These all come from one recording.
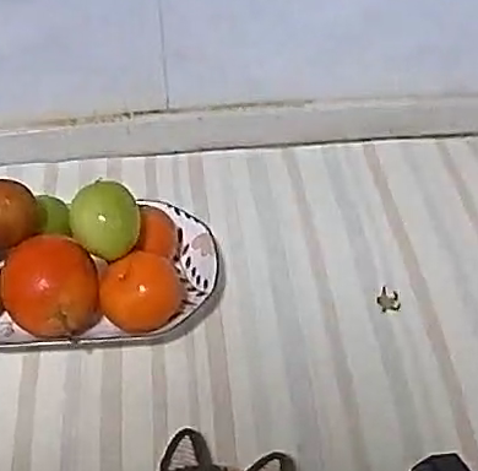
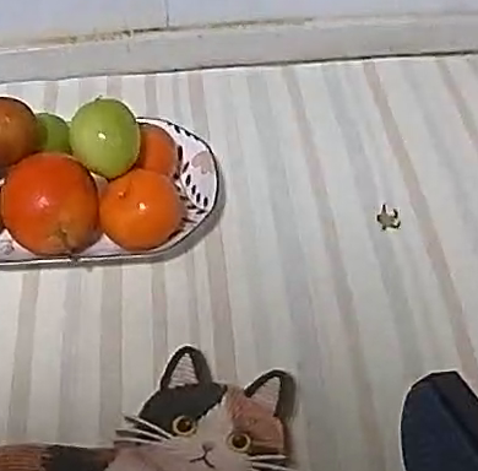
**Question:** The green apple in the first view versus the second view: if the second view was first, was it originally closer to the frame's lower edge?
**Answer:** no

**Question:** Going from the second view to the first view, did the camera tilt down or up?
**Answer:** up

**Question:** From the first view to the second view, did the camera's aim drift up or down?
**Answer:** down

